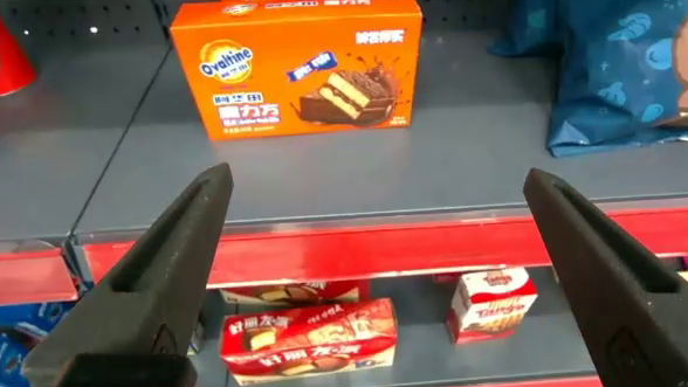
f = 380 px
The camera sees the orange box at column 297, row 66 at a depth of 0.284m.
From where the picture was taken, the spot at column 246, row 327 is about 0.524m away.
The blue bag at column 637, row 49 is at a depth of 0.262m.
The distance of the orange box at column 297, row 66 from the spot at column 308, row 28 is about 0.030m.
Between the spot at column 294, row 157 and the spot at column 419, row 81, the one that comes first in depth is the spot at column 294, row 157.
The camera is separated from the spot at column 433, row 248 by 0.273m.
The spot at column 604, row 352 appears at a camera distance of 0.084m.
